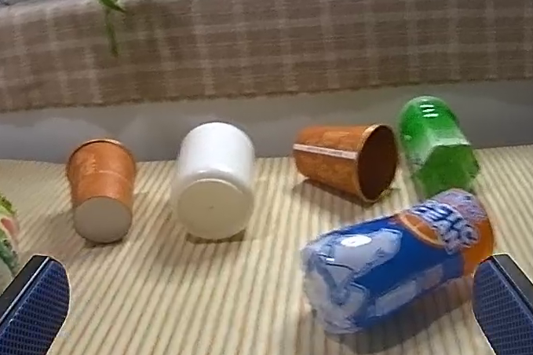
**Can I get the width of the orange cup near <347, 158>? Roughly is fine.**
2 inches

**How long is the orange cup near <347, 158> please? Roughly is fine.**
4 inches

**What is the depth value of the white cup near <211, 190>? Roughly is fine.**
15 inches

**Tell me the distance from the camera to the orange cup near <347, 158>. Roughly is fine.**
16 inches

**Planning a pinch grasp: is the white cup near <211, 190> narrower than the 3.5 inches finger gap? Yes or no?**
Yes

